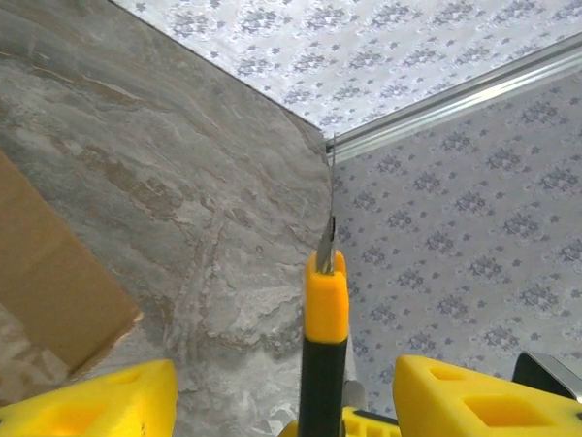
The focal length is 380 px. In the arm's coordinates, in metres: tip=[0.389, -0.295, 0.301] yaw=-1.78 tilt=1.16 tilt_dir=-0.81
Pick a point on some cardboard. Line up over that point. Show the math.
Cardboard: at (44, 311)
Going straight down, the gripper lands: left of the picture
Offset right in the picture ≈ -0.016 m (measured parallel to the ground, though from here the point appears right of the landing spot)
Offset up in the picture ≈ 0.027 m
Picture right, in the arm's axes = (cos(yaw), sin(yaw)) = (cos(-1.78), sin(-1.78)) = (-0.208, -0.978)
Picture up, in the arm's axes = (-sin(yaw), cos(yaw)) = (0.978, -0.208)
Move = offset right × picture right + offset up × picture up = -0.016 × (-0.208, -0.978) + 0.027 × (0.978, -0.208) = (0.030, 0.010) m
Goal = tip + move = (0.389, -0.295) + (0.030, 0.010) = (0.419, -0.285) m
Distance to move = √(0.030² + 0.010²) = 0.032 m
Lined up to begin with (within 0.02 m)? 0.032 ≥ 0.02, so no
